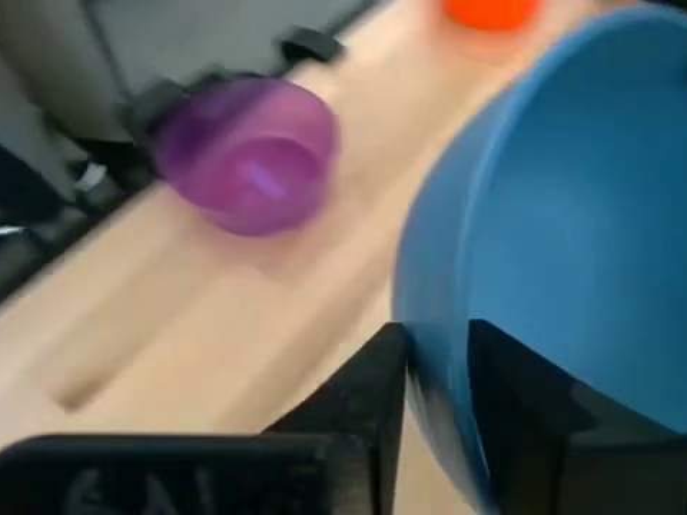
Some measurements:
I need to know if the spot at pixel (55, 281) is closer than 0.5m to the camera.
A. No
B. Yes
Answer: B
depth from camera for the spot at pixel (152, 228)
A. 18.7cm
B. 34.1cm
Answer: B
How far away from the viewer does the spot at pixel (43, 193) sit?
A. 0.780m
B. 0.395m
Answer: A
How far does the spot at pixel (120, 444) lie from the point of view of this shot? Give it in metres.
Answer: 0.036m
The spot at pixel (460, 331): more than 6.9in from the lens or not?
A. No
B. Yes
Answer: A
